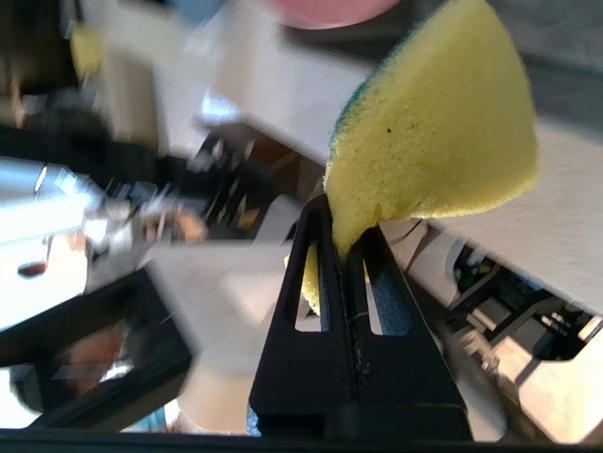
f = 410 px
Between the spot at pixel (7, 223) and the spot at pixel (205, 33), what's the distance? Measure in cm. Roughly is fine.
Estimated: 319 cm.
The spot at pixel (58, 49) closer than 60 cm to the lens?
no
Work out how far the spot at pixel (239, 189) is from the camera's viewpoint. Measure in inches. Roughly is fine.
Looks like 25 in.
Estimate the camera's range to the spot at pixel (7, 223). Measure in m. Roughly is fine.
Its depth is about 3.00 m.
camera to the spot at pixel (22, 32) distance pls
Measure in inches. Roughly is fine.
Maybe 44 in.
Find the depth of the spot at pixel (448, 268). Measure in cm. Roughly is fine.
Depth: 112 cm.
